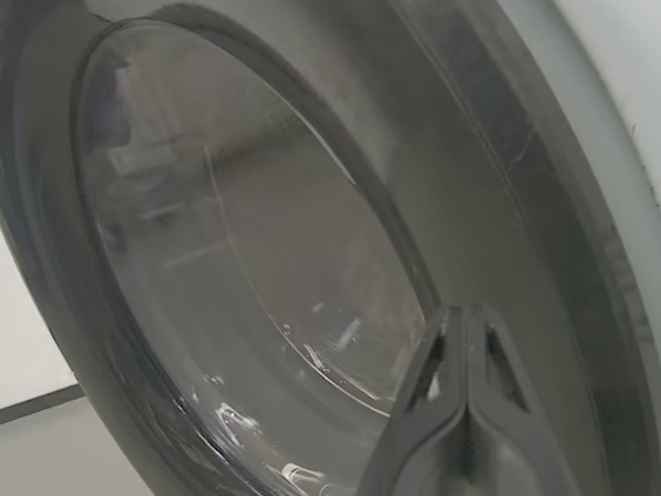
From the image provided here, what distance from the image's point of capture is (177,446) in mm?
441

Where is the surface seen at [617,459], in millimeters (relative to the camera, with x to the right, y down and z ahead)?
(72, 54, 137)

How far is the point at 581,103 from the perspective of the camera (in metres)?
0.136

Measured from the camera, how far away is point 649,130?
0.434 feet

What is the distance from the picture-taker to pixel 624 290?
125mm

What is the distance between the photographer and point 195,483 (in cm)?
43.5

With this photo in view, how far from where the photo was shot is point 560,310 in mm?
132

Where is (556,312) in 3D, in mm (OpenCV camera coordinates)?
(54, 16, 133)

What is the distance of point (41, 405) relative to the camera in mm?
1654

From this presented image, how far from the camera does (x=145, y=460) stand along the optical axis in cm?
45.7

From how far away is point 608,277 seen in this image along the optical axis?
12.4 centimetres
